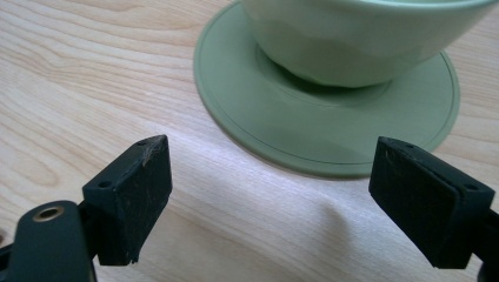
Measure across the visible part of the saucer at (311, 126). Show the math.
Physical size: about 14.2 cm
Edge pixels: (194, 69), (448, 131)
Size in pixels = sqrt((448 - 194)^2 + (131 - 69)^2) = 261 px
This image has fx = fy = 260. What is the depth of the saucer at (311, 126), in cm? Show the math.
Distance = focal length * physical size / size in pixels = 260 * 14.2 / 261 = 14.1 cm
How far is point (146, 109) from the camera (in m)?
0.141
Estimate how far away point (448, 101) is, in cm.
14.2
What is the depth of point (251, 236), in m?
0.108
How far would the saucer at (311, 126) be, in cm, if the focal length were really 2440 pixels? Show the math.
Distance = focal length * physical size / size in pixels = 2440 * 14.2 / 261 = 132.8 cm
